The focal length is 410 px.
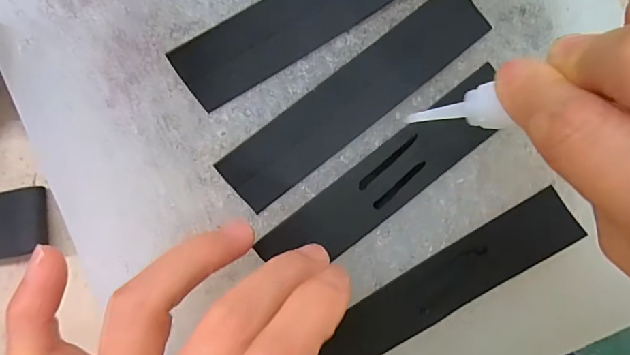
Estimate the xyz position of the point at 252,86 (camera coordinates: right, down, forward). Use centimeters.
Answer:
(-2.5, -3.7, 16.8)

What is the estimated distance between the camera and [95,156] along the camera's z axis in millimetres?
166

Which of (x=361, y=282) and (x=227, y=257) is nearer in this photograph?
(x=227, y=257)

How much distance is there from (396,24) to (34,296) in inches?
6.26

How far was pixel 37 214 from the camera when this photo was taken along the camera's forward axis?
0.175 m

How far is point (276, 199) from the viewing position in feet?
0.557

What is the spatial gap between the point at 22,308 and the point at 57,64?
0.091m

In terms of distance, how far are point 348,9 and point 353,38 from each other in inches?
0.48

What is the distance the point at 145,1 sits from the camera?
0.164 meters

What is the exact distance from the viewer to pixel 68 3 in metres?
0.163

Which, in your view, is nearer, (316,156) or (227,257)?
(227,257)

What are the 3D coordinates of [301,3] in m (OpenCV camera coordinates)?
(-0.005, -0.070, 0.165)

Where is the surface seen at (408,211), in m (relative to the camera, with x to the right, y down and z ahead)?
(0.041, 0.015, 0.174)

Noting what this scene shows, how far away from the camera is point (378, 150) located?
17.1 centimetres

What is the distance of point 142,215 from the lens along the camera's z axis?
16.7 centimetres

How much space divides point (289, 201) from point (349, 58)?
6.5cm

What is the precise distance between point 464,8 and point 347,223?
0.105 metres

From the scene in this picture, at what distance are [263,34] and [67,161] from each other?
0.091 metres

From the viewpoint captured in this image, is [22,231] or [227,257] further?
[22,231]

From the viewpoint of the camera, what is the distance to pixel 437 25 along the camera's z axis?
0.171 meters

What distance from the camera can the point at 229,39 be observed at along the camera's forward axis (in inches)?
6.36
